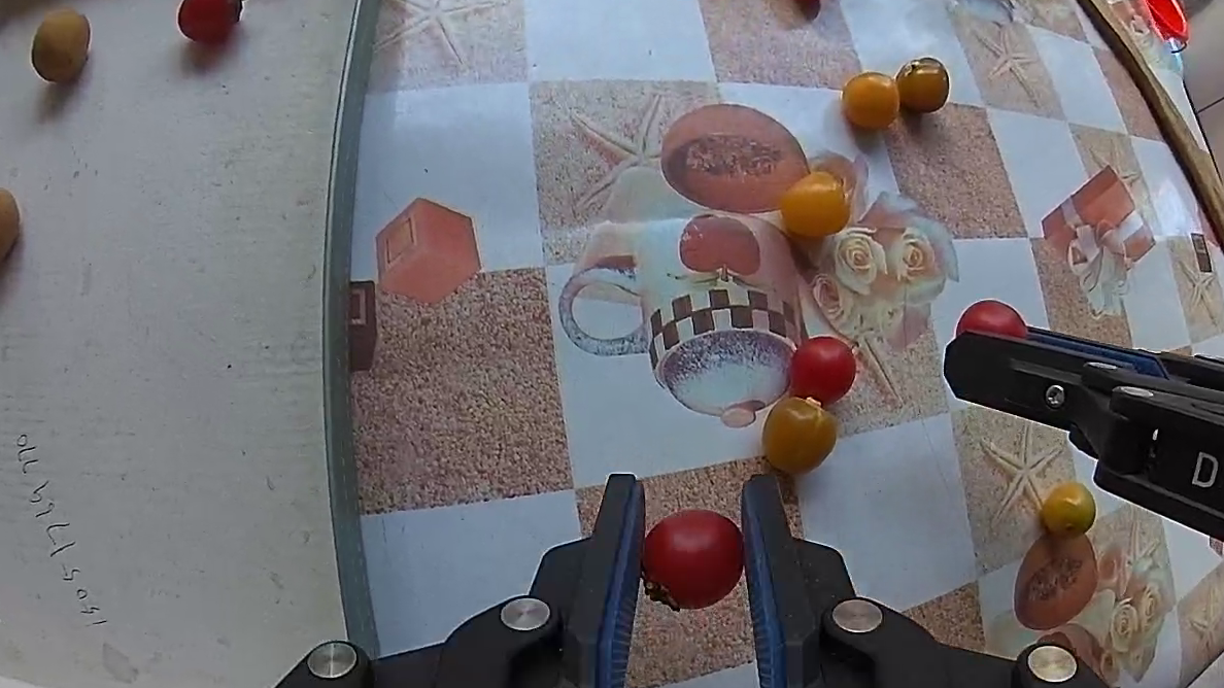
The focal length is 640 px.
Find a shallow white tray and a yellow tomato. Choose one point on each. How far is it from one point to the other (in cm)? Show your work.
Shallow white tray: at (209, 233), depth: about 14.6 cm
Yellow tomato: at (799, 433), depth: about 17.5 cm
Gap across the image: about 18.1 cm
Depth gap = 17.5 - 14.6 = 2.9 cm
Straight-line distance = sqrt(gap across the image^2 + depth gap^2) = sqrt(18.1^2 + 2.9^2) = 18.3 cm
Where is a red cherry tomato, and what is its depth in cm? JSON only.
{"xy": [695, 549], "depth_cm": 11.5}
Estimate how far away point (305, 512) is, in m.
0.142
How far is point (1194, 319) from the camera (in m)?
0.282
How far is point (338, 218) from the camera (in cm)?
13.9
